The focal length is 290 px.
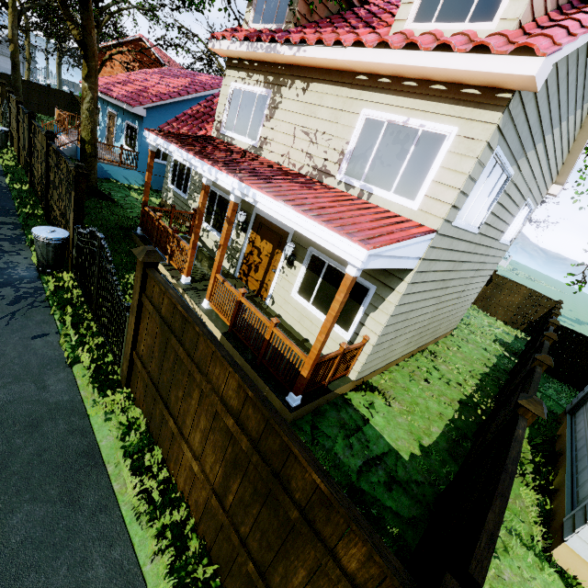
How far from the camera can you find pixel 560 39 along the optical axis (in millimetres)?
3879

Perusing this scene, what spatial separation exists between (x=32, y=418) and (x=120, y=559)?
2261 millimetres

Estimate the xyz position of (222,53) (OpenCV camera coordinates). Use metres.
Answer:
(-2.08, -7.02, 8.59)

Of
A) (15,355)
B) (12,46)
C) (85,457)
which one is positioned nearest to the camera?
(85,457)

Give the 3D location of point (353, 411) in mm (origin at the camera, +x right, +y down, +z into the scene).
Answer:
(1245, 2461, 6176)

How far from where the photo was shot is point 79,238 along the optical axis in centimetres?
635

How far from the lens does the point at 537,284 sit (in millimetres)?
50688

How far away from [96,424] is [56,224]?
6.56 m

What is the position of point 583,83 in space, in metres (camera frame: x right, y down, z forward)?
(6.20, -4.51, 6.29)

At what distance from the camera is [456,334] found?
40.5 feet

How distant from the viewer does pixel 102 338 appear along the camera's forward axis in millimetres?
5465

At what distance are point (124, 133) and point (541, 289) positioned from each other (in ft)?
184

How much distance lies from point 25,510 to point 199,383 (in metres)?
2.36

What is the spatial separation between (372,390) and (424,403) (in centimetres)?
143

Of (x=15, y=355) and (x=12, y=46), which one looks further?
(x=12, y=46)

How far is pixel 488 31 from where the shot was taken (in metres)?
4.44

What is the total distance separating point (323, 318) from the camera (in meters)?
6.96

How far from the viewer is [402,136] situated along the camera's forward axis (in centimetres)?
548

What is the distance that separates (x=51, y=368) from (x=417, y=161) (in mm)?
7188

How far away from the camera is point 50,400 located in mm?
4332

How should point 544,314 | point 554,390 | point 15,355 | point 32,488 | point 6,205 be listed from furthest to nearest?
point 544,314 → point 554,390 → point 6,205 → point 15,355 → point 32,488

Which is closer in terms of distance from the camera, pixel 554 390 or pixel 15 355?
pixel 15 355

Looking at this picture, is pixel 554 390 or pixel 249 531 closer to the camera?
pixel 249 531
